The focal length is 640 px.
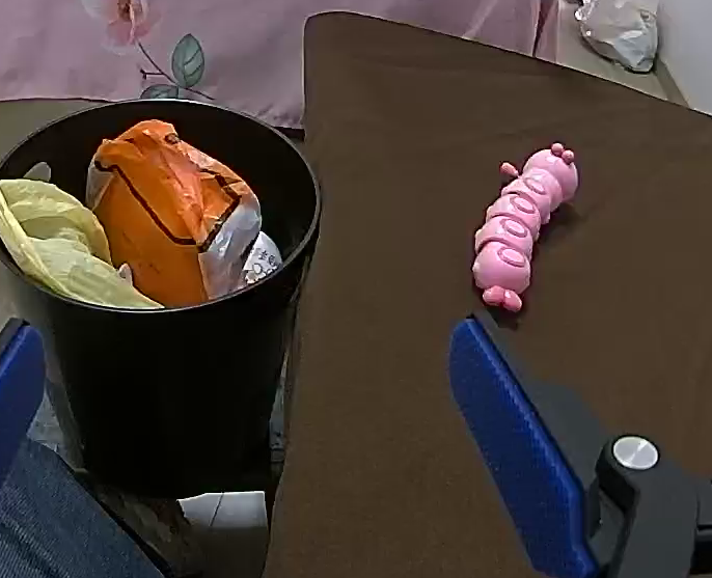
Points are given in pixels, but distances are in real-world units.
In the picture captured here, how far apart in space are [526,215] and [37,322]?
287mm

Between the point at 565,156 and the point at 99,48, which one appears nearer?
the point at 565,156

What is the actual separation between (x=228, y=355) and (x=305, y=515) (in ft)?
0.459

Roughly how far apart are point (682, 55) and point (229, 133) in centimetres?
174.7

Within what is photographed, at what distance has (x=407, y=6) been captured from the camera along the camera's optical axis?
24.40 inches

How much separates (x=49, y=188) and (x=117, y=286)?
9.3cm

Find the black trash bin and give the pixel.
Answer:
[184, 336]

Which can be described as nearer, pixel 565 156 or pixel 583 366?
pixel 583 366

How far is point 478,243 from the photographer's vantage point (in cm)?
34.9

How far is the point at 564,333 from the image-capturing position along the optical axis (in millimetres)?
335

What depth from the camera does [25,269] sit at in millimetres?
308

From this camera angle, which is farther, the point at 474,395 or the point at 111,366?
the point at 111,366

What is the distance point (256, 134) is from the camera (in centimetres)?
44.3

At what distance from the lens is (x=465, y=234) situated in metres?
0.367

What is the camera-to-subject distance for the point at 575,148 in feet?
1.580

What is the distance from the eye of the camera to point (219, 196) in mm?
385

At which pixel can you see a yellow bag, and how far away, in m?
[64, 248], 0.332 m

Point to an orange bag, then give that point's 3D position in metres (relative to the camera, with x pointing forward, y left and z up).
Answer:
(163, 217), at (0.379, 0.118, 0.043)

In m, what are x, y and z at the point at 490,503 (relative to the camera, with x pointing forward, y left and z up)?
(0.254, -0.058, -0.091)

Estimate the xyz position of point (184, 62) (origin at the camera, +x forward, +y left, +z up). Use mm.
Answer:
(694, 199, 263)
